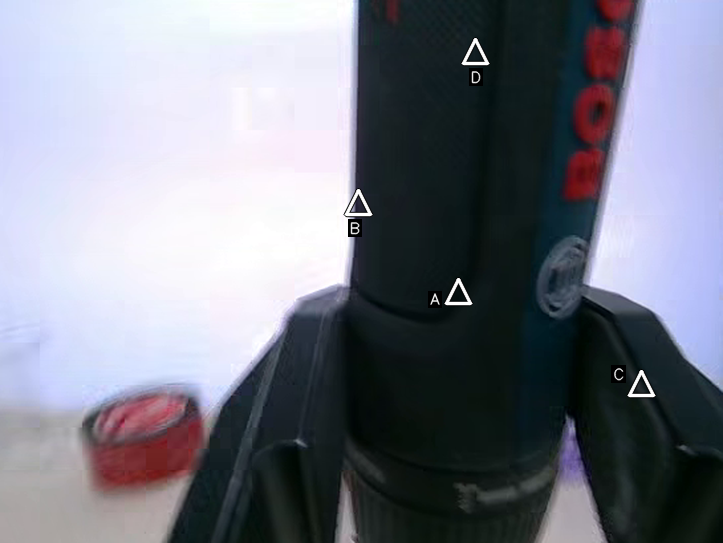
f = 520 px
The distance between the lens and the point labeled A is 7 cm.
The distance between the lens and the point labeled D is 6 cm.
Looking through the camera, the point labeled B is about 8 cm away.
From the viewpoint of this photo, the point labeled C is 6 cm away.
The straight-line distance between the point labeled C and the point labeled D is 5 cm.
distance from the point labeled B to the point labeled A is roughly 2 cm
